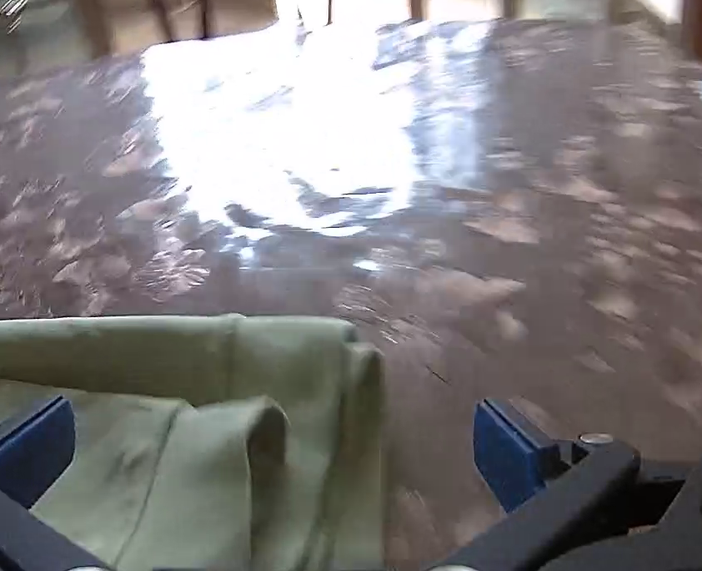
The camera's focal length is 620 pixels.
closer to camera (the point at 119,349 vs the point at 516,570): The point at 516,570
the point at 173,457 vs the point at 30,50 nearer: The point at 173,457
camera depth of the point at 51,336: 10.2 inches
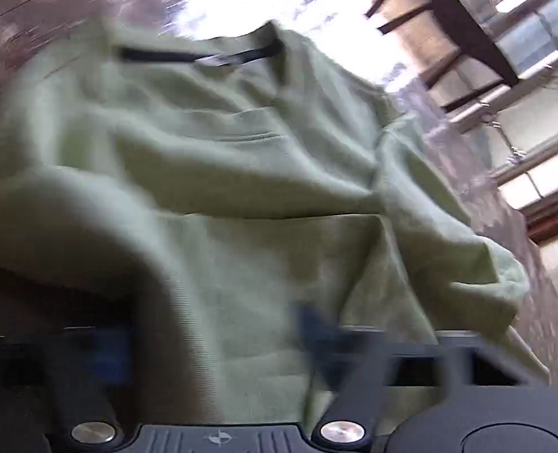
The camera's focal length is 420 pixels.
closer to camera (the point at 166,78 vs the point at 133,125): The point at 133,125
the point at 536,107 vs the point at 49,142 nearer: The point at 49,142
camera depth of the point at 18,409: 2.3 inches
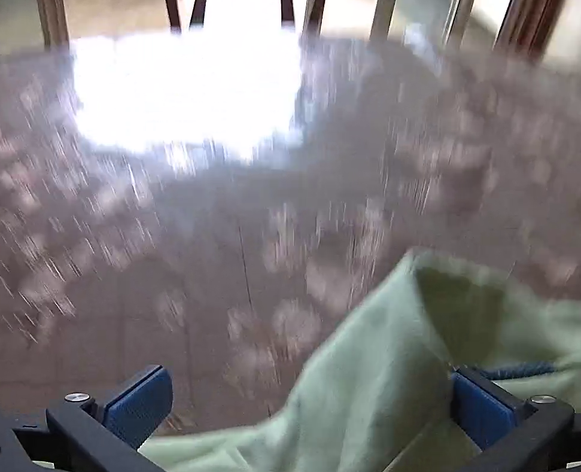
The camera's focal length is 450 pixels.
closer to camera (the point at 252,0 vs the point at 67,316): The point at 67,316
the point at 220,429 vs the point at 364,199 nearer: The point at 220,429
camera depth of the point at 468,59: 18.0 inches
